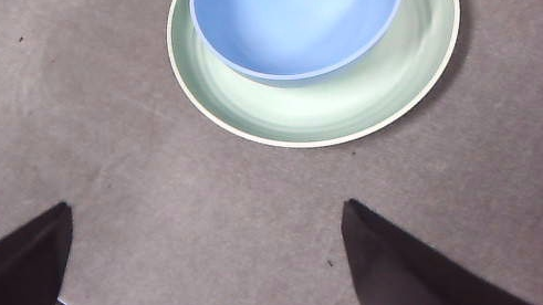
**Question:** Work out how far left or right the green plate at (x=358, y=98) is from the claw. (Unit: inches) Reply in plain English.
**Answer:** Relative to the jaws, the side-to-side position of the green plate at (x=358, y=98) is 4 in right.

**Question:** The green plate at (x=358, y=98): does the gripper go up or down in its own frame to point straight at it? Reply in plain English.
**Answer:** In the gripper frame, pointing straight at the green plate at (x=358, y=98) requires the gripper to move down.

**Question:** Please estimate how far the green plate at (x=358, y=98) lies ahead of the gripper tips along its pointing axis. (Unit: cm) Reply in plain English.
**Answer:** The gripper's remaining advance to be level with the green plate at (x=358, y=98) is 21 cm.

